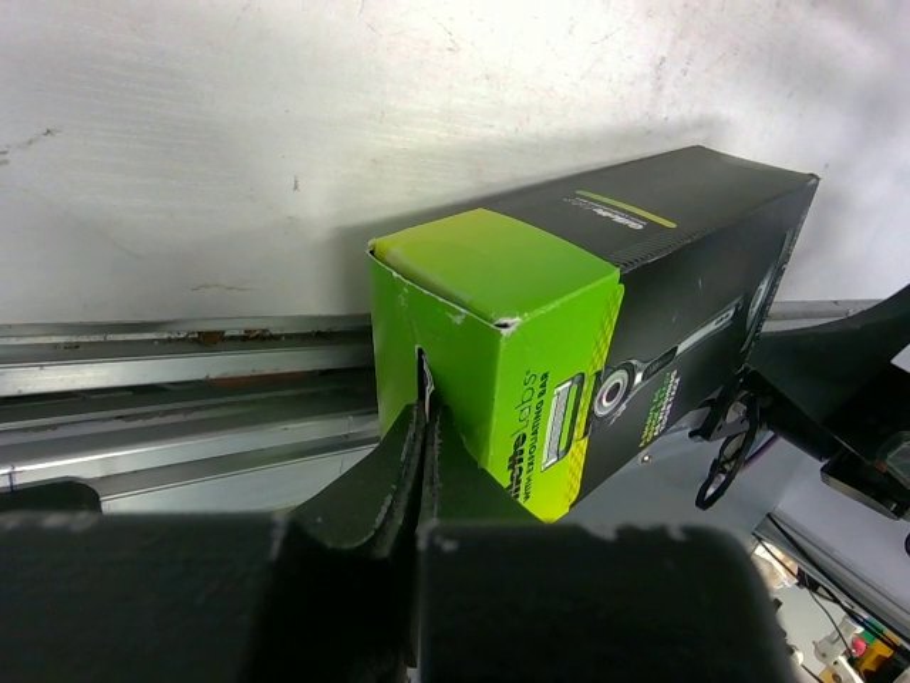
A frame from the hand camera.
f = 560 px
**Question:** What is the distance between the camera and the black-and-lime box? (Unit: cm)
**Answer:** 13.6 cm.

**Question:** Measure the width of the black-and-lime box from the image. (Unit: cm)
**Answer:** 10.7 cm.

